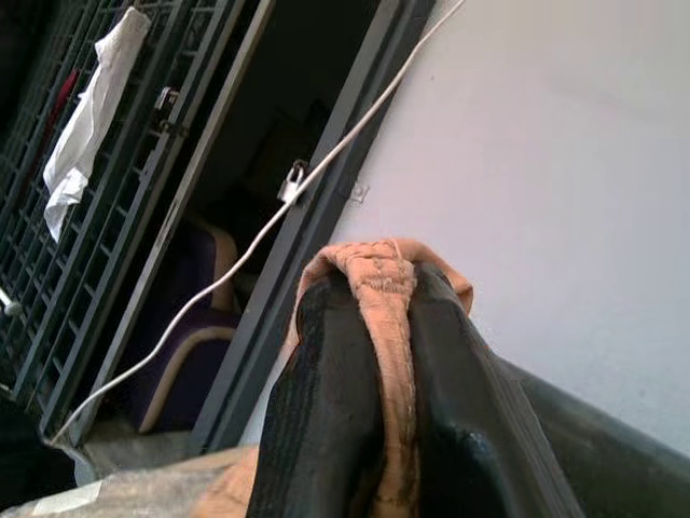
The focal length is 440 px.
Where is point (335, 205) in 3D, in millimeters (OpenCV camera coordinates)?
(-19, -89, 838)

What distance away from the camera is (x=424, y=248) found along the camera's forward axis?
0.089 meters

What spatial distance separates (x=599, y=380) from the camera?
533 mm

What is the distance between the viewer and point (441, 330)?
6.3 cm

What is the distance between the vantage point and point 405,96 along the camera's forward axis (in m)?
0.807

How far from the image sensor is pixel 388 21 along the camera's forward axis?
0.812m

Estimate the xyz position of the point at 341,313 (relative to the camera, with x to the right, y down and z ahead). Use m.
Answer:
(-0.001, 0.010, 0.067)

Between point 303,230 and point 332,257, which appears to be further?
point 303,230

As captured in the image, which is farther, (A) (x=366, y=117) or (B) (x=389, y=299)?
(A) (x=366, y=117)

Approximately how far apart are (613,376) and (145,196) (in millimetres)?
1020

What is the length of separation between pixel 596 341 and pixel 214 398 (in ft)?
2.303

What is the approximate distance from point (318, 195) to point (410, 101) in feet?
0.791

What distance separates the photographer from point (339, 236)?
833mm

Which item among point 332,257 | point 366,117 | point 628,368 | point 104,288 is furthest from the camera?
point 104,288

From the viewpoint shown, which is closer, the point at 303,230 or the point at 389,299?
the point at 389,299

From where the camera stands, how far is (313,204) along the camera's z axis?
32.65 inches

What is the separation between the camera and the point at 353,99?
0.831m

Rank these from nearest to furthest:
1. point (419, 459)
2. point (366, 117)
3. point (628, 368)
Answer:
point (419, 459) → point (628, 368) → point (366, 117)

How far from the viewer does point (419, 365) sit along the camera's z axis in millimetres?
61

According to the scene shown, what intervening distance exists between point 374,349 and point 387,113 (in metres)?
0.814

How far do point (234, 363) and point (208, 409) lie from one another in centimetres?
11.9

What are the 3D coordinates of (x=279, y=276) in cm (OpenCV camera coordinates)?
(-12.7, 4.8, 83.8)

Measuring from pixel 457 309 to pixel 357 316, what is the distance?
16 millimetres
